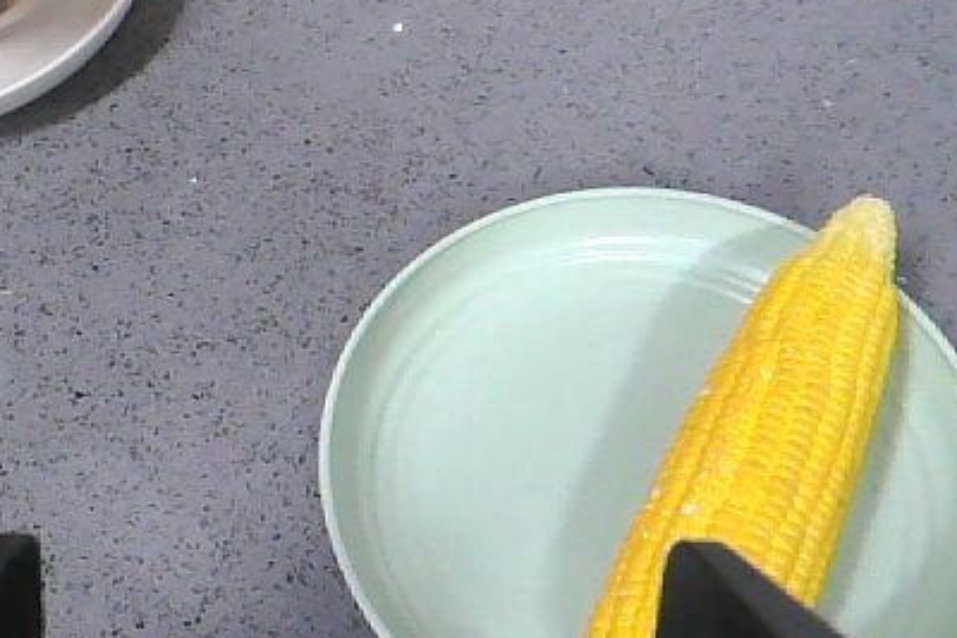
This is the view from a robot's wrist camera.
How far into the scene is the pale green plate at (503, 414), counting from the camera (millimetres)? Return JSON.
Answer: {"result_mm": 375}
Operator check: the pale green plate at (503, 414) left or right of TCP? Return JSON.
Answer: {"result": "right"}
